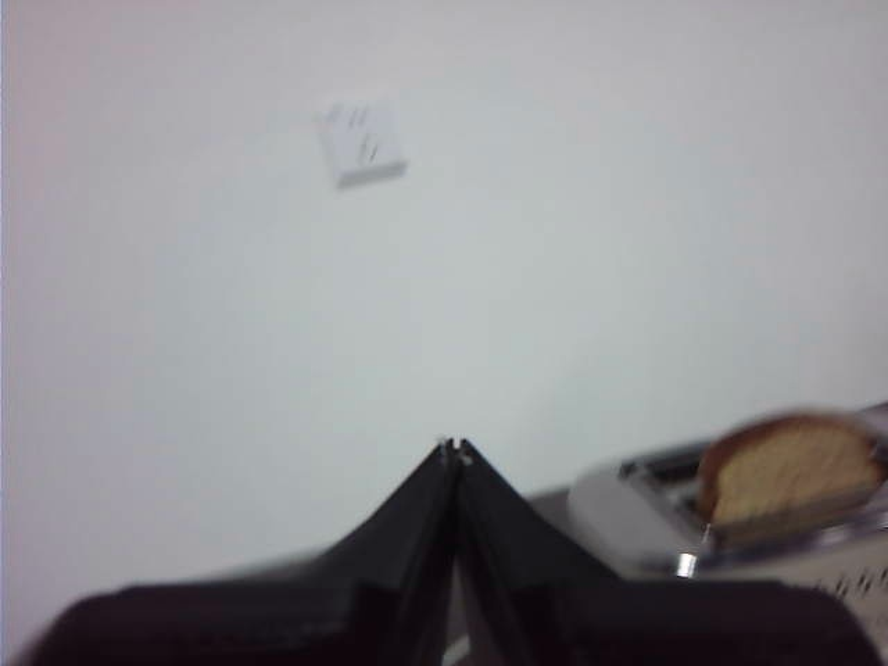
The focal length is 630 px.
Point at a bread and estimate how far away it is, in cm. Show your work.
Pixel: (784, 464)
Opposite edges: (775, 419), (796, 507)
Size in the image = sqrt((796 - 775)**2 + (507 - 419)**2) = 90 px
Physical size ~ 5.2 cm
Distance from the camera = focal length * physical size / size in the image = 630 * 5.2 / 90 = 36.4 cm
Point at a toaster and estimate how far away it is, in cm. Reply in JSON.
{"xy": [633, 516], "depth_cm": 39.1}
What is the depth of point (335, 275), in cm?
76.4
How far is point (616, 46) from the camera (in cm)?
76.9
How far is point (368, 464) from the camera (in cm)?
80.1
